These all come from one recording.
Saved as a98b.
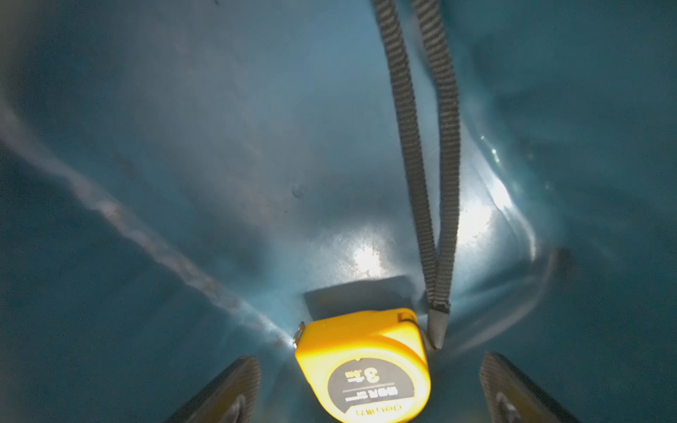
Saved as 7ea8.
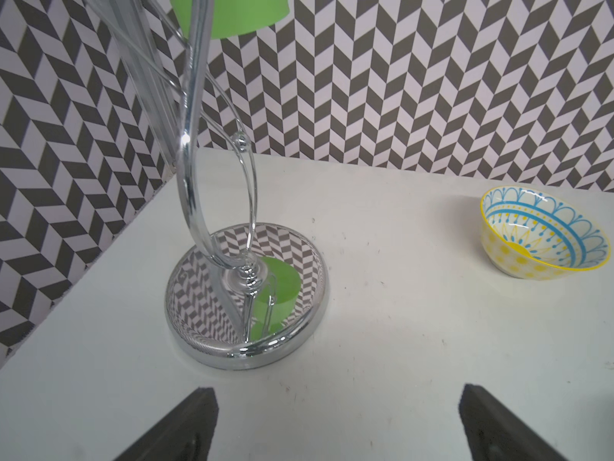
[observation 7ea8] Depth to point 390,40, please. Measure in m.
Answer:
In camera coordinates, point 390,40 has a depth of 0.354 m.
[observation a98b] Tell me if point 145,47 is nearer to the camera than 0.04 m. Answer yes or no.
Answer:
no
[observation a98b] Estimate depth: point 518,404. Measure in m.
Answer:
Point 518,404 appears at a camera distance of 0.066 m.
